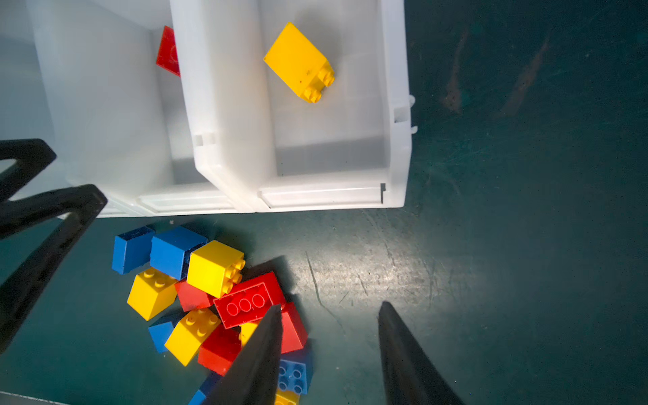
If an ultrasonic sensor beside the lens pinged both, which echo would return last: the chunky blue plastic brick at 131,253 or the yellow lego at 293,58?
The chunky blue plastic brick.
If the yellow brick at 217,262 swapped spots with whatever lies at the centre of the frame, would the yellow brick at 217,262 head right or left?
Right.
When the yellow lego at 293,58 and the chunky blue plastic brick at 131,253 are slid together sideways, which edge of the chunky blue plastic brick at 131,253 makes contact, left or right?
Right.
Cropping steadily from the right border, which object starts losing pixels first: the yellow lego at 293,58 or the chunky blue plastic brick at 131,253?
The yellow lego.
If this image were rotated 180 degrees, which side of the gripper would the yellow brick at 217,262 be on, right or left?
Right.
